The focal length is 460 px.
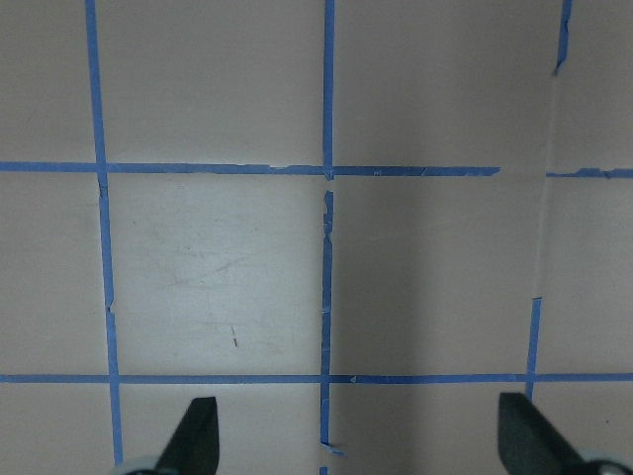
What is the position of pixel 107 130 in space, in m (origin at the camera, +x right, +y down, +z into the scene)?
(-0.219, -0.108, 0.467)

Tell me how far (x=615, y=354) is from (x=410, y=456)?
268 mm

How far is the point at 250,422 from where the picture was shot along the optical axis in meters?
0.54

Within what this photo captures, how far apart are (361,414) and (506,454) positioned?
1.429 feet

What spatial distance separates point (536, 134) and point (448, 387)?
0.30 meters

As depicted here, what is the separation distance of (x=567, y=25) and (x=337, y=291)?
0.36 m

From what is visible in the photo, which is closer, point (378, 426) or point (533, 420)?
point (533, 420)

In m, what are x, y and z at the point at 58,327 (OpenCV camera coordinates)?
(-0.290, 0.099, 0.505)

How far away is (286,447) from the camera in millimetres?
544

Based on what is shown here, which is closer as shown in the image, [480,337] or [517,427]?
[517,427]

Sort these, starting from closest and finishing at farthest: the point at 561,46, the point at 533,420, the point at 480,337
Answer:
the point at 533,420 → the point at 561,46 → the point at 480,337

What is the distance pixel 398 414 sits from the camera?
541 millimetres

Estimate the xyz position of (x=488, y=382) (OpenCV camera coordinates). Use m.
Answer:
(0.191, 0.169, 0.539)

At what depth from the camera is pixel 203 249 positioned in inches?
19.48

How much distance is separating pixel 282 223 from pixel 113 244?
18.0 cm

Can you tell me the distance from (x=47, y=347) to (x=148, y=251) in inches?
6.29

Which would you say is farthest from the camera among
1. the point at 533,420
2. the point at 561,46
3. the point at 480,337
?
the point at 480,337

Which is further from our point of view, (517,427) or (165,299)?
(165,299)

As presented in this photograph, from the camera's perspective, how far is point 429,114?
47.6 cm

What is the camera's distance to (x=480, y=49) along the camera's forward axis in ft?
1.53

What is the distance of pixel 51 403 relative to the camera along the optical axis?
0.52 m

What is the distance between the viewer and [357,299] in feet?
1.68

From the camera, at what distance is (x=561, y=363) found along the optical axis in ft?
1.77
